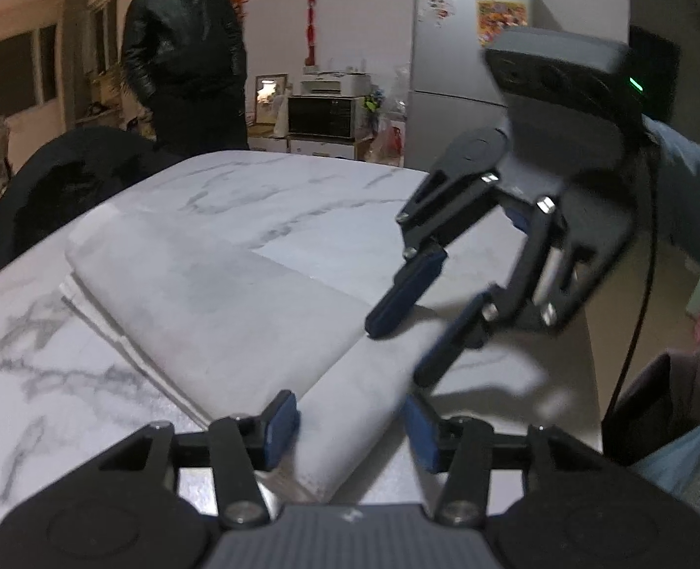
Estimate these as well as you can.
Compared with pixel <103, 370>, is pixel <309, 58> closer to the camera?
(1) Yes (2) No
(2)
Is pixel <512, 36> less than 30 cm from the camera?
(1) No (2) Yes
(2)
Can you tell how far pixel <271, 374> is from the camera?
(1) 17.5 cm (2) 9.7 cm (3) 31.6 cm
(1)
Compared to pixel <477, 416>, how much farther from the lens is pixel <536, 368>?
2.9 cm.
